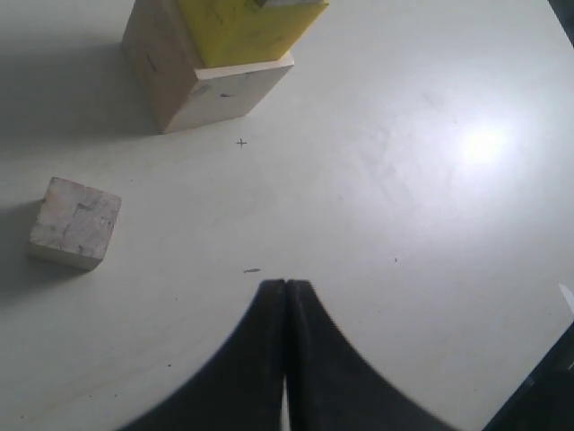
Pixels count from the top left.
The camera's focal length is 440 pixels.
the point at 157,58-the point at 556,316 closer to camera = point at 157,58
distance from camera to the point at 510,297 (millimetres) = 476
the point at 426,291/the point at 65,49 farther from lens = point at 426,291
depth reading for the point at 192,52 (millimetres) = 271
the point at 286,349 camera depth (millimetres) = 100
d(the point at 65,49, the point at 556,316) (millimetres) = 555
